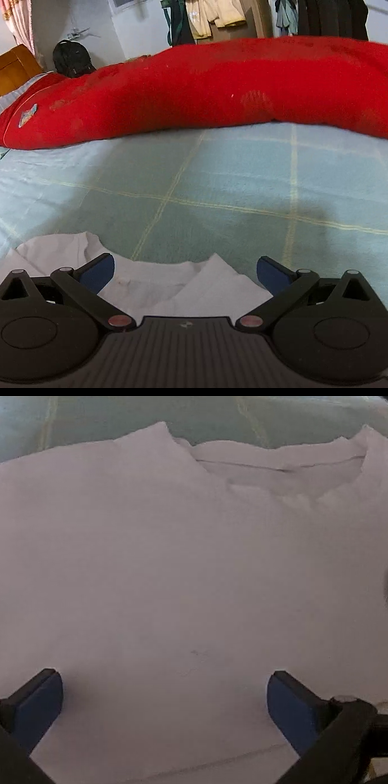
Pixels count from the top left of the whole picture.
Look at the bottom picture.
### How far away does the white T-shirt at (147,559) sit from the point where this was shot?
200 mm

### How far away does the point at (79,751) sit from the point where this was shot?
139 mm

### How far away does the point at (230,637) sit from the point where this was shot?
179 mm

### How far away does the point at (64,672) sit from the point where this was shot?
157 mm

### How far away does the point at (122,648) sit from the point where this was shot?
167 mm

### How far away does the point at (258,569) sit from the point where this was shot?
206 mm

